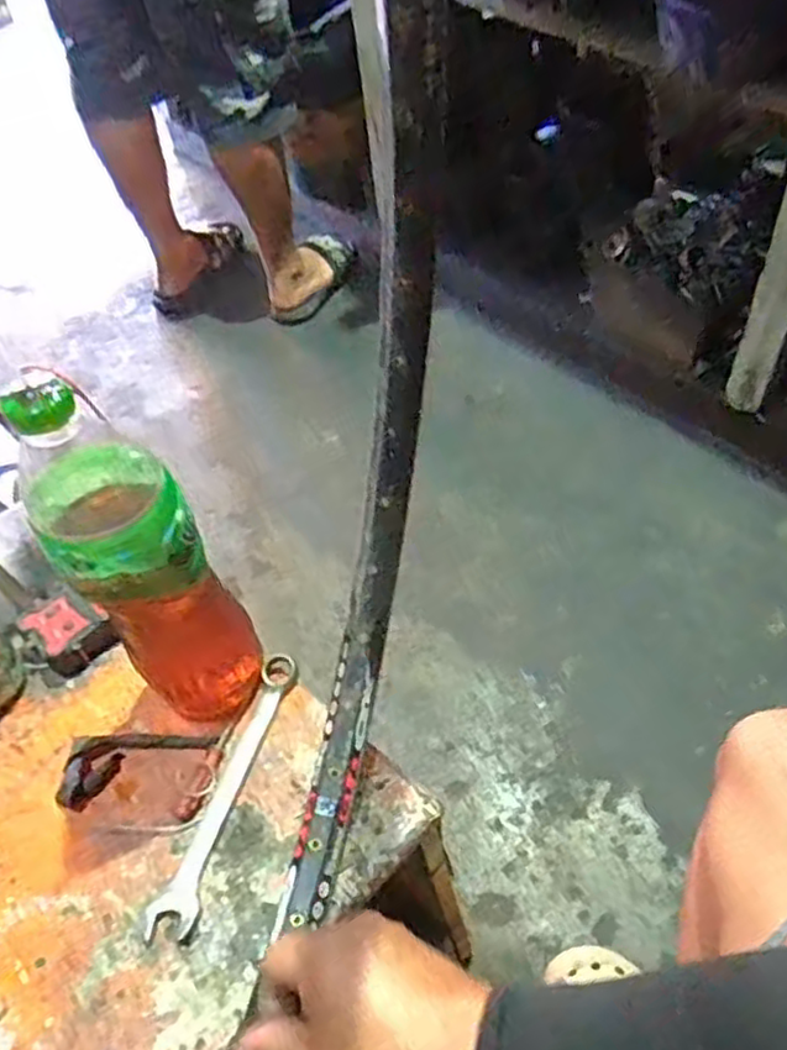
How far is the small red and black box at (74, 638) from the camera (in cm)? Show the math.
Edges: (25, 668), (107, 617)
Real span across the view ≈ 7.3 cm
Span in pixels = √((107 − 25)² + (668 − 617)²) = 97 px
Focal length ≈ 800 px
Distance = focal length × real span ÷ span in pixels = 800 × 7.3 ÷ 97 = 60.2 cm
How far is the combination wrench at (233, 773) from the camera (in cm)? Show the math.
Edges: (279, 656), (160, 946)
Real span across the view ≈ 21.6 cm
Span in pixels = √((279 − 160)² + (946 − 656)²) = 313 px
Distance = focal length × real span ÷ span in pixels = 800 × 21.6 ÷ 313 = 55.2 cm
